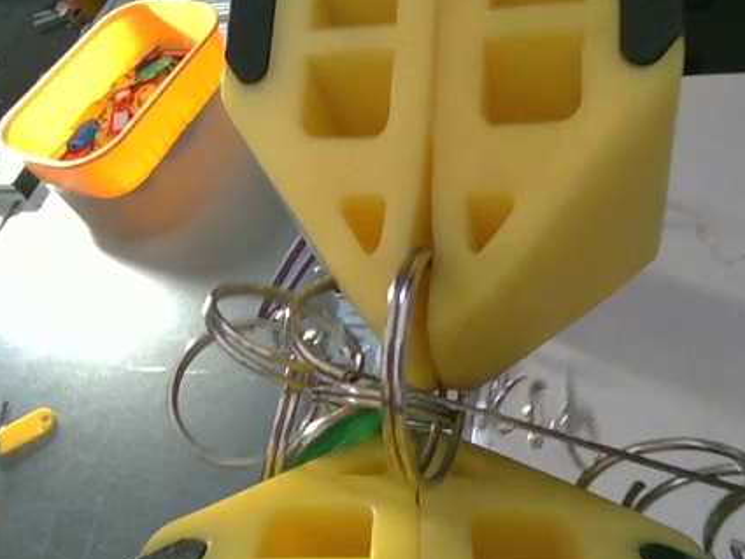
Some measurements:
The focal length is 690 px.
left or right: which way must the yellow tag seen at column 23, row 430 shift to be centred horizontally in the frame? Return JSON.
Answer:
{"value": "right"}
Robot gripper fingers open to 0.6 metres: is the orange tub seen at column 39, row 123 narrow enough to fit between them? Return JSON.
Answer:
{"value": true}
For a robot that picked up the yellow tag seen at column 23, row 430, which way would it carry it to reach the green tag seen at column 358, row 428, left or right in the frame? Return JSON.
Answer:
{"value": "right"}
Which way does the orange tub seen at column 39, row 123 need to move relative to the camera to reach the green tag seen at column 358, row 428, farther or closer? Return JSON.
Answer:
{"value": "closer"}
With the camera as the reference point, is the yellow tag seen at column 23, row 430 closer or farther than the green tag seen at column 358, row 428? Return JSON.
Answer:
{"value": "farther"}
To head to the yellow tag seen at column 23, row 430, should the orange tub seen at column 39, row 123 move down or up in the image? Return JSON.
Answer:
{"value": "down"}
In the photo, does the orange tub seen at column 39, row 123 lie right or left of the green tag seen at column 358, row 428? Return JSON.
Answer:
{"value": "left"}
Image-space vertical direction needed to move the green tag seen at column 358, row 428 onto the orange tub seen at column 39, row 123: up or down? Return JSON.
Answer:
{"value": "up"}
